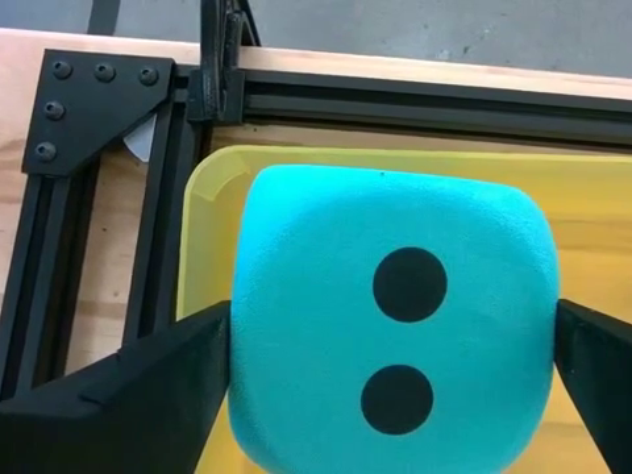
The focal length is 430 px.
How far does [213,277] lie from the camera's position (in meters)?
0.171

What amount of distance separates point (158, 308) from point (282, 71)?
0.122 m

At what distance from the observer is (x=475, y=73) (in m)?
0.210

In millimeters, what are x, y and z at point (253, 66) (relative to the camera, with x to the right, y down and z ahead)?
(-31, -87, 222)

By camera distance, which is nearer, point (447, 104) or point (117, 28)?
point (447, 104)

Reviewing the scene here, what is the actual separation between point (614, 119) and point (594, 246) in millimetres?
62

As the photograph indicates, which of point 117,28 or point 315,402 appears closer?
point 315,402

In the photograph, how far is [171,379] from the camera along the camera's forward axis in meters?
0.078

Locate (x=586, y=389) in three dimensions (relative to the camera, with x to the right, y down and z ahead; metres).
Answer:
(0.058, 0.033, 0.086)

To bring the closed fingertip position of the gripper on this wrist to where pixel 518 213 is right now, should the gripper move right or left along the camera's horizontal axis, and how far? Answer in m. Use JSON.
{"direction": "right", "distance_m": 0.026}

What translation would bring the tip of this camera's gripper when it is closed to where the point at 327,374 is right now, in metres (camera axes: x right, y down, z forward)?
(-0.018, 0.011, -0.011)

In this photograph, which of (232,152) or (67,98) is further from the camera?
(67,98)

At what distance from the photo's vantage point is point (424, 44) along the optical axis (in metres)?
1.002

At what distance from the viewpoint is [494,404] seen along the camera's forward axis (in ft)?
0.311

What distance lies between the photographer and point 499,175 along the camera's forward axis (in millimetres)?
157

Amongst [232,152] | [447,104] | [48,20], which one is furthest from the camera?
[48,20]

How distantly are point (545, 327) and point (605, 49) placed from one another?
117.0 centimetres

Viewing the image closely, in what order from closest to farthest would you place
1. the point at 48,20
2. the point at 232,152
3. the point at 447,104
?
1. the point at 232,152
2. the point at 447,104
3. the point at 48,20

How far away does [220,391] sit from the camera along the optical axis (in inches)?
3.82

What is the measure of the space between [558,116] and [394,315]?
158mm

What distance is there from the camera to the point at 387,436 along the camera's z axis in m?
0.096

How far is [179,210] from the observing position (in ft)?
0.654

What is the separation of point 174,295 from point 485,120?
0.537ft

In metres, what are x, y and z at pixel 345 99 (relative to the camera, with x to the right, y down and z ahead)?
(0.014, -0.065, 0.202)

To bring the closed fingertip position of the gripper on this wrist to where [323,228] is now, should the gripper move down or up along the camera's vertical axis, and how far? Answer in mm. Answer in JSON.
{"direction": "up", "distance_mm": 22}

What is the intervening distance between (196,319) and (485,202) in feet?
0.228

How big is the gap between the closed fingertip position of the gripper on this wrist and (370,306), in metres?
0.015
